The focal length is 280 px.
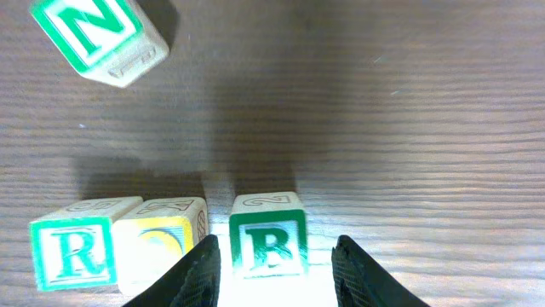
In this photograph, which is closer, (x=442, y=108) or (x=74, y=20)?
(x=74, y=20)

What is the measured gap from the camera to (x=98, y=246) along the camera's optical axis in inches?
4.13

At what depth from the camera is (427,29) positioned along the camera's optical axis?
0.133m

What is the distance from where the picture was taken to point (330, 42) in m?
0.132

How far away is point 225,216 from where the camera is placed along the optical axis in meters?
0.137

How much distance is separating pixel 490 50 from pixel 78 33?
182mm

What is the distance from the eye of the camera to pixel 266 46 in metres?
0.130

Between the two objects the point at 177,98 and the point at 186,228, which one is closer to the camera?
the point at 186,228

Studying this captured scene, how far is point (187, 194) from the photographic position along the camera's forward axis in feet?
0.444

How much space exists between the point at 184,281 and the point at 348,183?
9.5 centimetres

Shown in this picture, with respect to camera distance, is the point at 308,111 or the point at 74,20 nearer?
the point at 74,20

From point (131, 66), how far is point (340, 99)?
94 millimetres

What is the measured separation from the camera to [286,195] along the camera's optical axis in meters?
0.128

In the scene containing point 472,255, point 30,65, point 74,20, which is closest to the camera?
point 74,20

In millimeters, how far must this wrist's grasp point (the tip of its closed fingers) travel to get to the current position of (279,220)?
14

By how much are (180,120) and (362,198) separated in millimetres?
97

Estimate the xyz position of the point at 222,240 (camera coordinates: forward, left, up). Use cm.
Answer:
(13.8, 2.6, -4.3)

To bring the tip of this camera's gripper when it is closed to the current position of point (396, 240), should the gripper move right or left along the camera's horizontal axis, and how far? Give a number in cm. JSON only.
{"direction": "right", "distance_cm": 6.4}

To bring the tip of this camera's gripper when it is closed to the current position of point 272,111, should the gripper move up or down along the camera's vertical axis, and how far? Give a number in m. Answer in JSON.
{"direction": "up", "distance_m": 0.054}

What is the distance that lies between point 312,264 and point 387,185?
0.056m

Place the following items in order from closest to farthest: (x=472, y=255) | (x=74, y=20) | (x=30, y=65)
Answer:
(x=74, y=20)
(x=30, y=65)
(x=472, y=255)

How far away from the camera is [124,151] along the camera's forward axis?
0.132 m

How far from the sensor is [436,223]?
0.470 ft

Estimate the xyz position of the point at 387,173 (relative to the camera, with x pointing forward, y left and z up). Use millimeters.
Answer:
(139, -57, -10)

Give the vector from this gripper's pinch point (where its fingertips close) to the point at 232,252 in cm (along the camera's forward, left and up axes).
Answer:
(1.2, 1.5, -0.5)

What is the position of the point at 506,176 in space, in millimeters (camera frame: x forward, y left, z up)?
(143, -121, -12)

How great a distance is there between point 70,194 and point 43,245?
0.112 ft
